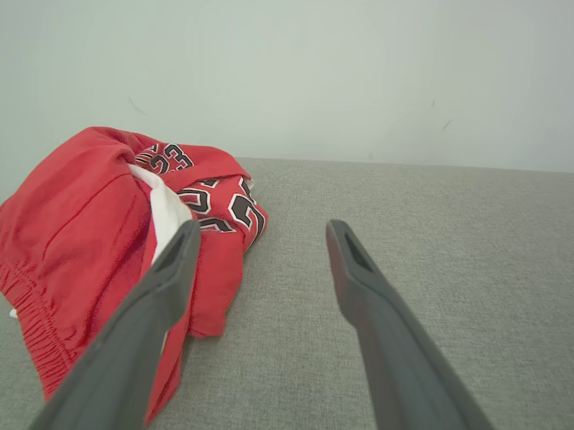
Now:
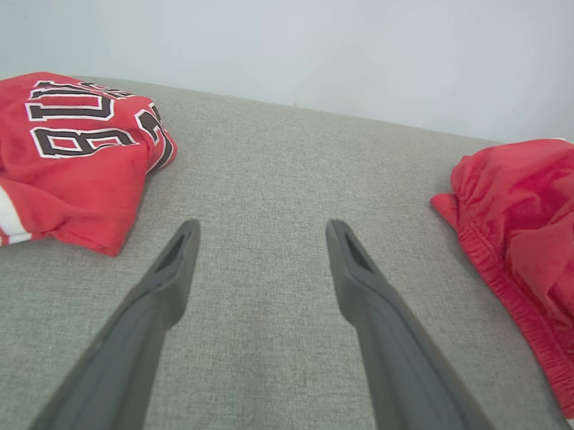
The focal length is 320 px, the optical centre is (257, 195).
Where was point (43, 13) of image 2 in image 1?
[147, 106]
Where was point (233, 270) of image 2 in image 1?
[333, 341]
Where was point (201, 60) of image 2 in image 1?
[278, 126]
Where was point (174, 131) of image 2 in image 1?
[265, 202]
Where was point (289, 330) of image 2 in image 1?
hidden
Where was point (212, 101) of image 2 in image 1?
[293, 167]
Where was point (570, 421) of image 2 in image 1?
out of view
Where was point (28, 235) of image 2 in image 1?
hidden
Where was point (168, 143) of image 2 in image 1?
[261, 216]
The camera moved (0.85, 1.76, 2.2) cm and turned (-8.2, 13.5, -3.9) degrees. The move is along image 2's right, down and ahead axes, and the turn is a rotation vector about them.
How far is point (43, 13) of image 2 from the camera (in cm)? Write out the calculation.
In image 1: (147, 106)
Lens distortion: too large to triangulate
Depth by eye: about 47.5 cm
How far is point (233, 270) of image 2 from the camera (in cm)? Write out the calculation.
In image 1: (333, 341)
Lens distortion: small
With the camera's turn undone = (333, 341) rotated by (8.2, -13.5, 3.9) degrees = (246, 288)
Parallax in y = 288 - 270 = 18 px
Pixels from centre = 288 - 195 = 93 px
Depth = (focal length * move down - pixels from centre * move ahead) / parallax = (320 * 1.76 - 93 * 2.2) / 18 = (563.2 - 204.6) / 18 = 358.6 / 18 = 19.9 cm
